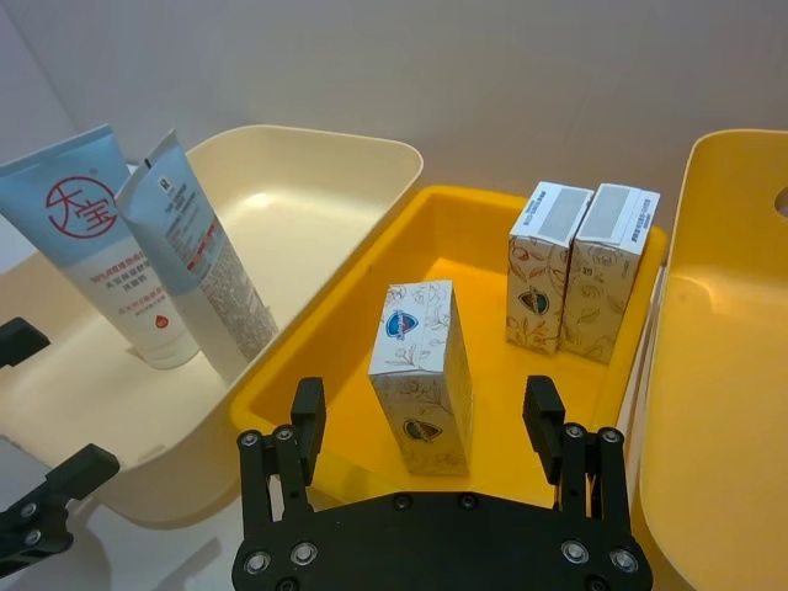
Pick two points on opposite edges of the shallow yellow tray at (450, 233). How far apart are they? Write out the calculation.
Real size: about 18.1 cm
Opposite edges: (301, 318), (622, 394)
Size in pixels = sqrt((622 - 301)^2 + (394 - 318)^2) = 330 px
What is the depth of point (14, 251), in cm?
55.2
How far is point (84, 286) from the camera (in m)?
0.313
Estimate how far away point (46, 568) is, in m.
0.285
